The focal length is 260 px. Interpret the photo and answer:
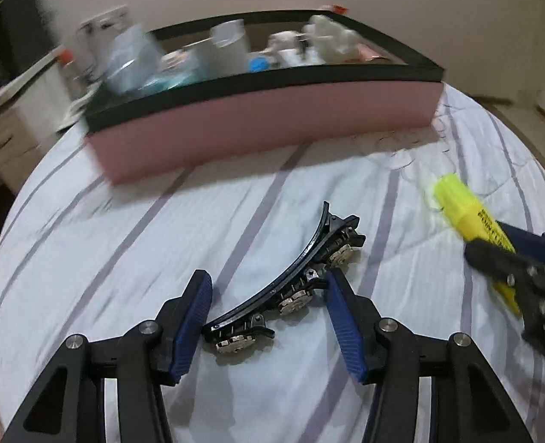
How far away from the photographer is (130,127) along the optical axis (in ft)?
0.463

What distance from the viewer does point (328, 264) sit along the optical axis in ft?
0.396

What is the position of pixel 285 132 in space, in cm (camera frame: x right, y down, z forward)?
(1.0, -6.2, 17.9)

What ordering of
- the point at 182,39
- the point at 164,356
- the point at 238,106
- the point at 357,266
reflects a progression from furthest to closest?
the point at 182,39
the point at 238,106
the point at 357,266
the point at 164,356

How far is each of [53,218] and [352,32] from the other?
0.280 m

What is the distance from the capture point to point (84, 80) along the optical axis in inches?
35.35

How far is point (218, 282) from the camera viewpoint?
126 millimetres

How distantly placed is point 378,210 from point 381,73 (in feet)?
0.330

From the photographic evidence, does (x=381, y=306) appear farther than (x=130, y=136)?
No

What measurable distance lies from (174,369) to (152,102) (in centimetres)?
14.1

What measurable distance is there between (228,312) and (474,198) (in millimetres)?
157

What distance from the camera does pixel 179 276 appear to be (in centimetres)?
12.7

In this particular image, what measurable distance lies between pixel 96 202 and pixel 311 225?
0.489ft

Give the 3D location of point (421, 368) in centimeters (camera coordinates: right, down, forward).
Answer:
(4.7, 4.7, 6.4)

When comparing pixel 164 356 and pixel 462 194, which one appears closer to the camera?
pixel 164 356

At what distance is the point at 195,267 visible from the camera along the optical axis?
131 mm

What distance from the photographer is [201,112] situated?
15.0 cm

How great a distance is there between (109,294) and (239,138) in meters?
0.129

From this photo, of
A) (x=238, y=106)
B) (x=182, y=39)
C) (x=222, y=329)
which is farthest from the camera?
(x=182, y=39)

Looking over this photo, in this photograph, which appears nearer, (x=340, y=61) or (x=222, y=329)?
(x=222, y=329)

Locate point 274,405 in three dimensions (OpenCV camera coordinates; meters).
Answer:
(0.001, 0.077, 0.091)

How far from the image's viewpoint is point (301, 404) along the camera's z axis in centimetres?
9.1

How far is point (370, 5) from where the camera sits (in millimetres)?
1018
